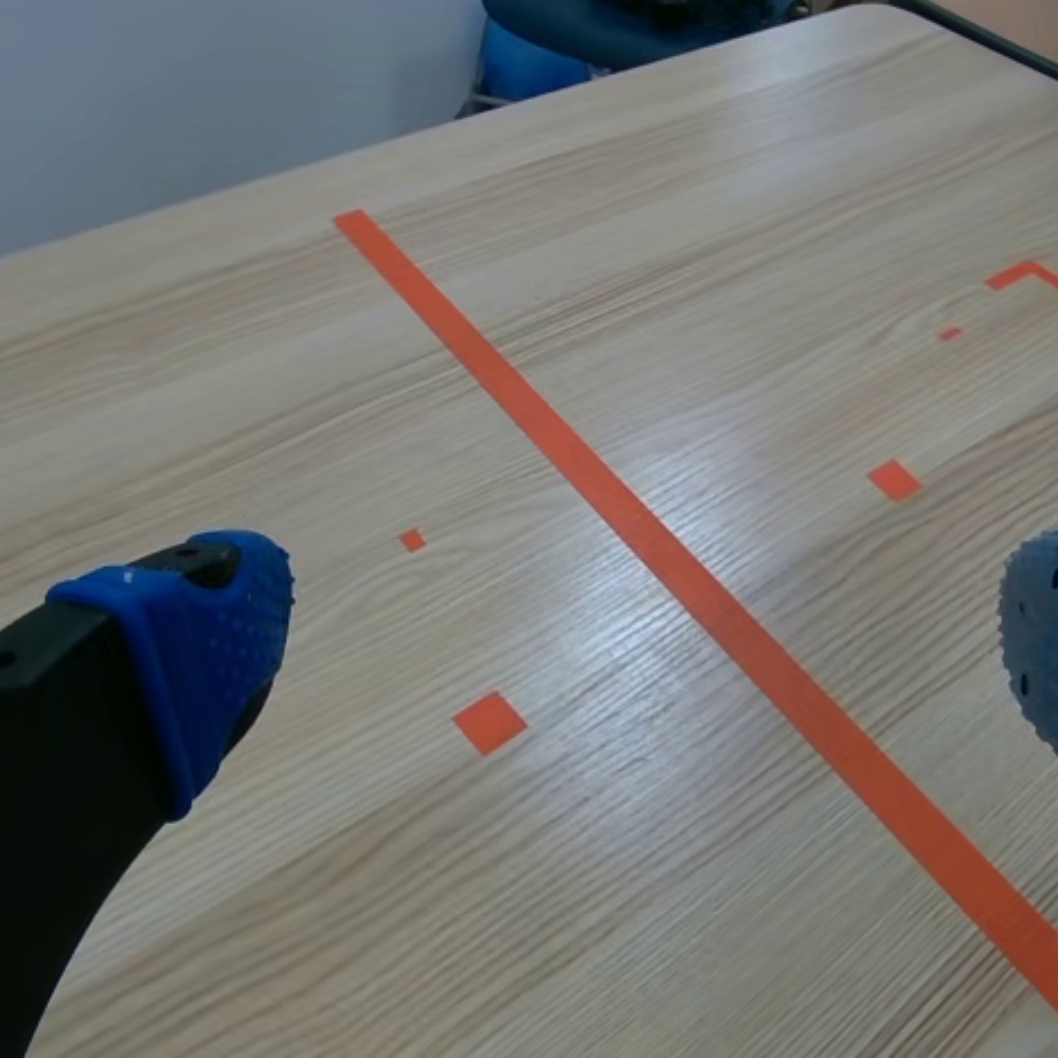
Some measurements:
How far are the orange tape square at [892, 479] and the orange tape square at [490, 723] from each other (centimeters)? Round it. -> approximately 21 centimeters
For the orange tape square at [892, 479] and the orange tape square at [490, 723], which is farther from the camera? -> the orange tape square at [892, 479]
